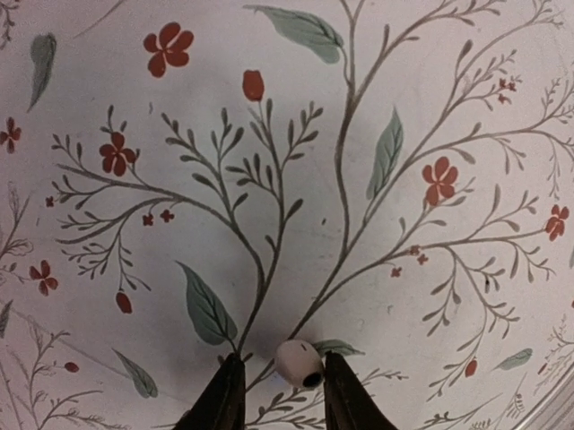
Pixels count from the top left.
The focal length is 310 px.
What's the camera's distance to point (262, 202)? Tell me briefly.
Estimated at 90 mm.
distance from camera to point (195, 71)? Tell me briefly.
Approximately 81 mm.
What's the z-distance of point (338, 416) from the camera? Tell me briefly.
The camera is 70 mm from point (338, 416).
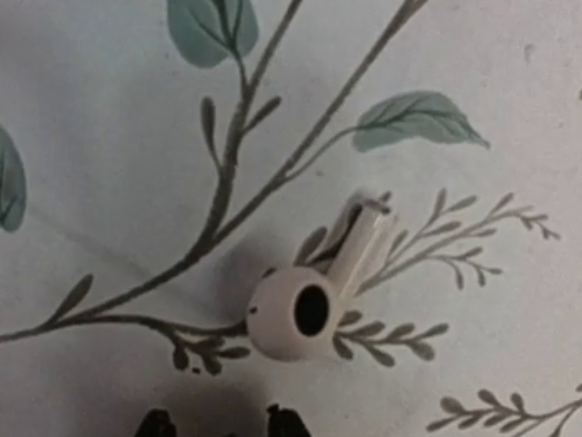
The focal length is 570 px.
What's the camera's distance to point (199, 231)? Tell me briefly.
Estimated at 93 mm.
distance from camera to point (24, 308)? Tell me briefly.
Approximately 88 mm.
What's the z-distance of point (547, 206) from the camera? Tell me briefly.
The camera is 109 mm from point (547, 206).
